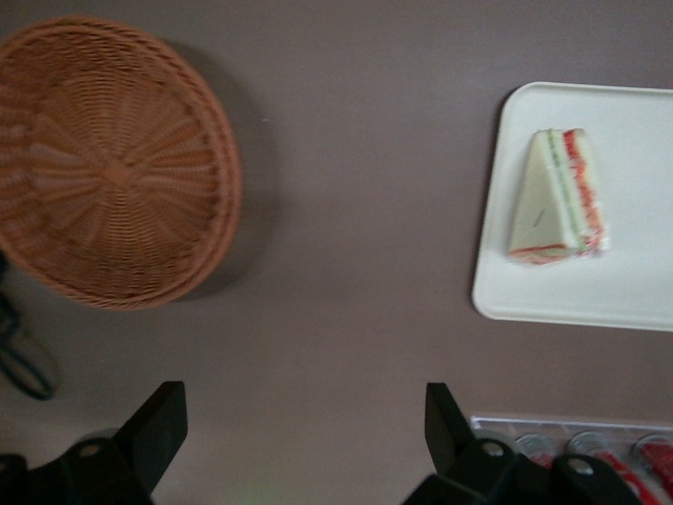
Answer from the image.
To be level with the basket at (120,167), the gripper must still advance 311mm.
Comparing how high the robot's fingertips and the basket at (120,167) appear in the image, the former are lower.
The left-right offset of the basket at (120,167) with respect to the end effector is 230mm to the left.
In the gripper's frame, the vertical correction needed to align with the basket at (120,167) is 103mm up.
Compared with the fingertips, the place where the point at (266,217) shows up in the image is higher.
